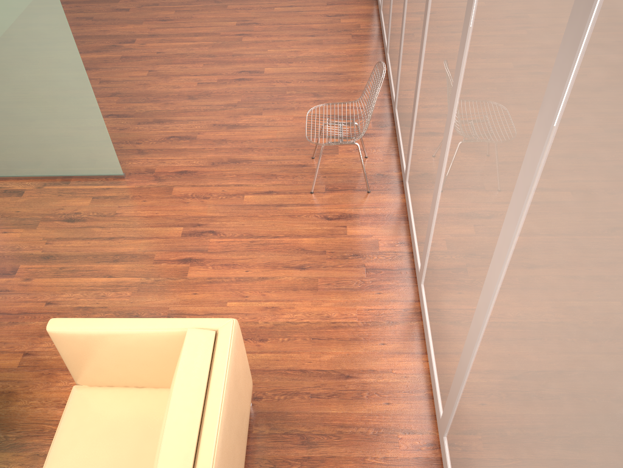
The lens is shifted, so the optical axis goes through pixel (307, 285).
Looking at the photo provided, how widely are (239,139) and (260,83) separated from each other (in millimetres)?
962

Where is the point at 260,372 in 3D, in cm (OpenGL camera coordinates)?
(-28, -51, -314)

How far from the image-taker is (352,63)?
553 cm

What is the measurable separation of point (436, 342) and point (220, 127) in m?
2.98

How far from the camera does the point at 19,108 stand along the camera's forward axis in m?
3.96

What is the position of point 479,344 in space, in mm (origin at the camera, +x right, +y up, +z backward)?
(661, -224, -2061)

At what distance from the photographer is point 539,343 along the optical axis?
1.47m

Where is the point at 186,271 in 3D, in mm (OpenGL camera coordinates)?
(-834, 102, -3697)

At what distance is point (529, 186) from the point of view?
1.51 m

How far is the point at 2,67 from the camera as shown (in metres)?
3.72

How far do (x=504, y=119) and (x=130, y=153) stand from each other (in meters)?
3.65

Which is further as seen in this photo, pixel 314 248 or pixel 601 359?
pixel 314 248

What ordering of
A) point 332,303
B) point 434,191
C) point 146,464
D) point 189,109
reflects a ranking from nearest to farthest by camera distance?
point 146,464 < point 434,191 < point 332,303 < point 189,109

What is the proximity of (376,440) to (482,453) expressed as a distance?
890 millimetres

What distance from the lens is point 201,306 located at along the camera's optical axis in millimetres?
3491

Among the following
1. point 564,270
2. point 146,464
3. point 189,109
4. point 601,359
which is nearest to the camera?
point 601,359

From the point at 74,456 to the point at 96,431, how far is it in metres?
0.14

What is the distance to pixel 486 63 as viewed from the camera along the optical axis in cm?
196

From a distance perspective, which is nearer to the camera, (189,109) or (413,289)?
(413,289)

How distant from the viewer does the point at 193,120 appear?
4935 mm

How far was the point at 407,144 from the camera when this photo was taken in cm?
402

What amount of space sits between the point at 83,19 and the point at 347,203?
463 cm
